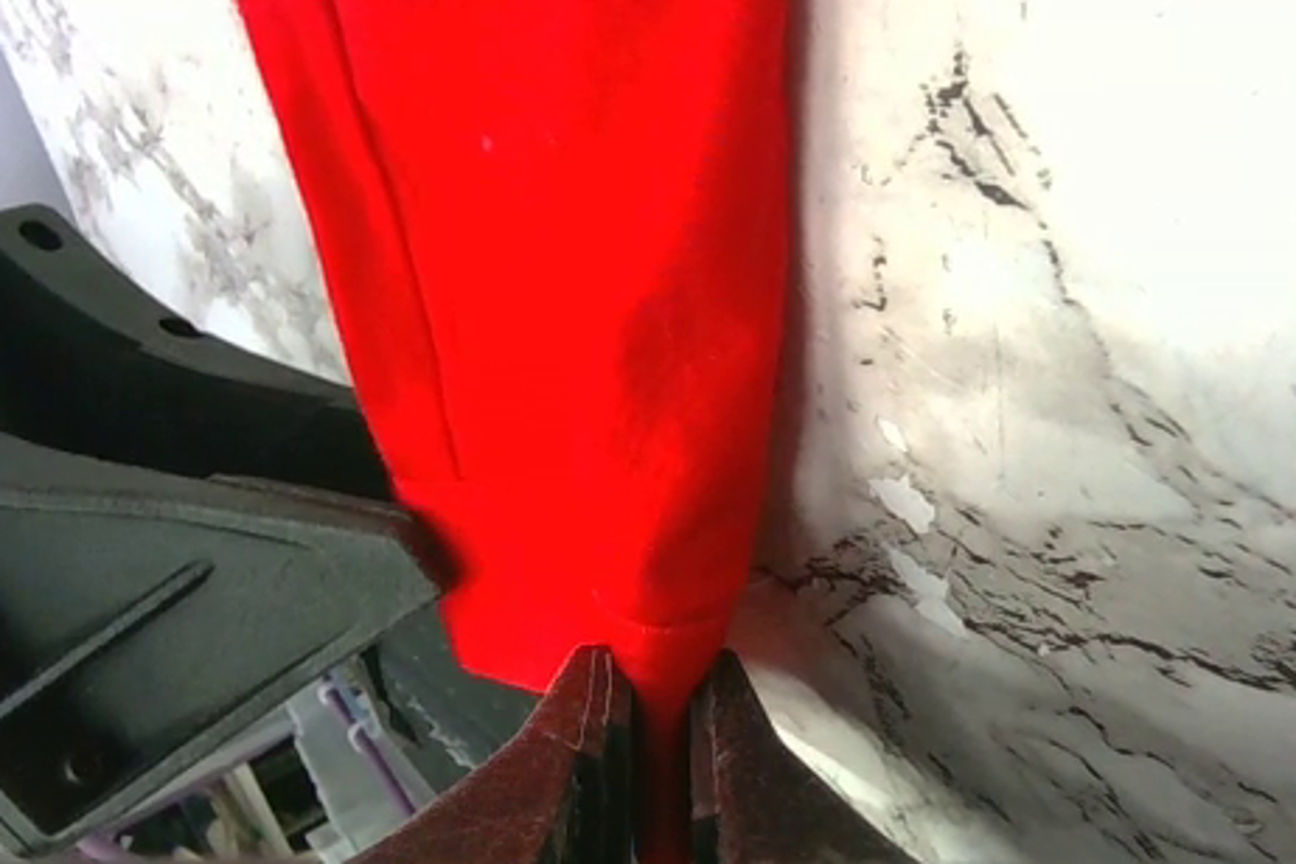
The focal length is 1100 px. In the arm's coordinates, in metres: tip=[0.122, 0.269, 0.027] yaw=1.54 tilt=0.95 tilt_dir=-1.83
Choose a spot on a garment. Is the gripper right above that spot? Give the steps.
Garment: at (520, 46)
Spot straight below the gripper: (763, 623)
Gap right in the picture ≈ -0.018 m
Gap up in the picture ≈ 0.077 m
Picture right, in the arm's axes = (cos(yaw), sin(yaw)) = (cos(1.54), sin(1.54)) = (0.031, 1.000)
Picture up, in the arm's axes = (-sin(yaw), cos(yaw)) = (-1.000, 0.031)
Move = gap right × picture right + gap up × picture up = -0.018 × (0.031, 1.000) + 0.077 × (-1.000, 0.031) = (-0.078, -0.016) m
Target = tip + move = (0.122, 0.269) + (-0.078, -0.016) = (0.044, 0.253) m
Length of the move = √((-0.078)² + (-0.016)²) = 0.080 m
Lined up (within 0.02 m)? 0.080 ≥ 0.02, so no
